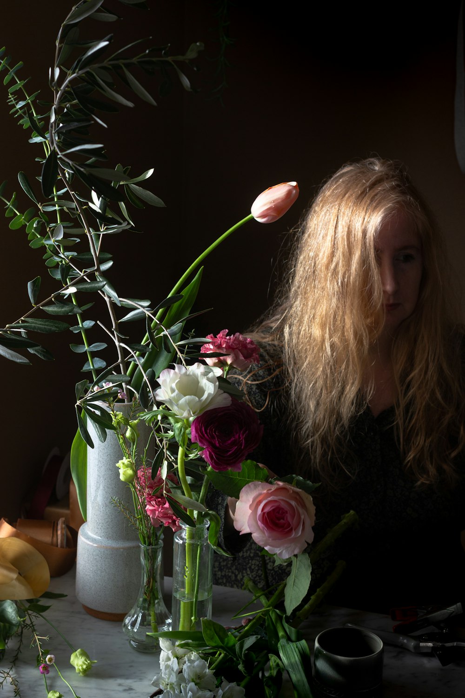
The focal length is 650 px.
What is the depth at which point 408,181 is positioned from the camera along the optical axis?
1259mm

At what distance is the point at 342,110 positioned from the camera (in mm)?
2533

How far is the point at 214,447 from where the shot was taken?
1.89 feet

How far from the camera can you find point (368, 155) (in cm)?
252

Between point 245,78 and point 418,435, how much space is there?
73.9 inches

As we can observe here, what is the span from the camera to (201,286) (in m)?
2.78

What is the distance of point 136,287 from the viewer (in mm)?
2070

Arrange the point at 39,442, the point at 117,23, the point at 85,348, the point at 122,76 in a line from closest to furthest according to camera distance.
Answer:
1. the point at 122,76
2. the point at 85,348
3. the point at 39,442
4. the point at 117,23

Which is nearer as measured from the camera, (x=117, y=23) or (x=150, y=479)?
(x=150, y=479)

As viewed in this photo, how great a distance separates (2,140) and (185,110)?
1.52m

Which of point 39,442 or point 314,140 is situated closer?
point 39,442

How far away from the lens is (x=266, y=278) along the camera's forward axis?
2723mm

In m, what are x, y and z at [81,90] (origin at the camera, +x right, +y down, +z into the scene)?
(-0.14, -0.25, 0.62)

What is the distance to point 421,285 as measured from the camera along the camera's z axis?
125cm

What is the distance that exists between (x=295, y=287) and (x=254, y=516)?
0.76m

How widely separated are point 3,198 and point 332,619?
2.27 ft

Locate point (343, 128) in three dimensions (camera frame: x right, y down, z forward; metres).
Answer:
(0.44, -0.87, 2.54)

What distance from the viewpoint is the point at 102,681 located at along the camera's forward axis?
0.72m

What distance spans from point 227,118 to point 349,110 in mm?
497

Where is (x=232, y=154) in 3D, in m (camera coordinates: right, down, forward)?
(0.00, -0.80, 2.68)

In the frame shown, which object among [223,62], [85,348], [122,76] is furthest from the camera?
[223,62]

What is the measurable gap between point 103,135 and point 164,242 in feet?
2.27

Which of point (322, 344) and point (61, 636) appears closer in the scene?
point (61, 636)
